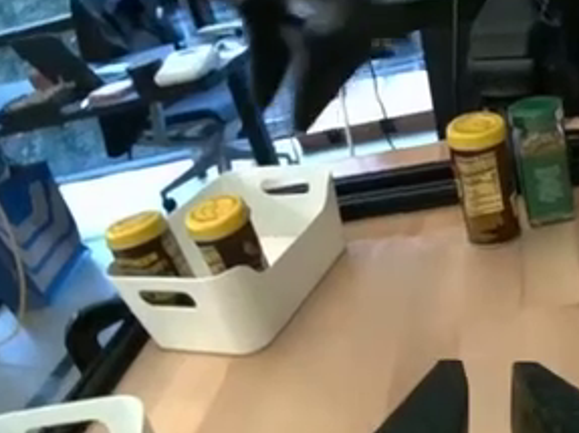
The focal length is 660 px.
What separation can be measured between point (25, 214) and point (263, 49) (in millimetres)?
2592

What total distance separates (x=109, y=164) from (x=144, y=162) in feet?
0.559

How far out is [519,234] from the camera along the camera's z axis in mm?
557

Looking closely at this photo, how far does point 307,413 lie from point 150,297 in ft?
0.571

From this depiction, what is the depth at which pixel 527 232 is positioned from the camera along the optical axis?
1.824 feet

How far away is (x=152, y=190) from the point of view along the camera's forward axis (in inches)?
135.55

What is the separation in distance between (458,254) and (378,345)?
0.128 metres

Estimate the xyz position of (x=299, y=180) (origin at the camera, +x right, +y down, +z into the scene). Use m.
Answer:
(0.013, -0.034, 0.653)

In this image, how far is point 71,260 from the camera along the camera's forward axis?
3062mm

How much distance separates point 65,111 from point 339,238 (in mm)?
1669

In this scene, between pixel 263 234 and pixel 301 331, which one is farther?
pixel 263 234

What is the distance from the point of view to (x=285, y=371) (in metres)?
0.501

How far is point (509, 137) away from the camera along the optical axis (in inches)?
21.31

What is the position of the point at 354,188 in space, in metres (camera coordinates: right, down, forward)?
(0.073, -0.030, 0.725)

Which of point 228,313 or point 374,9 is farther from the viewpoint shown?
point 228,313

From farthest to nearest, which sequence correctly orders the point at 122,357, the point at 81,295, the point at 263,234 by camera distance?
1. the point at 81,295
2. the point at 263,234
3. the point at 122,357

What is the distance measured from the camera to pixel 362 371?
470mm

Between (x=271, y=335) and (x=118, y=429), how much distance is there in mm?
164

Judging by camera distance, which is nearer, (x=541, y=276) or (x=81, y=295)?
(x=541, y=276)

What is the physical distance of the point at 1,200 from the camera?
2724 millimetres

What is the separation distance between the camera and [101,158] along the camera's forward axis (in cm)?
364.4

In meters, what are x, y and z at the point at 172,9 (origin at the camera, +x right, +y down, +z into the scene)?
(-0.567, -1.046, 3.590)

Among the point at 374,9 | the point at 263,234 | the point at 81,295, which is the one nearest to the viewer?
the point at 374,9
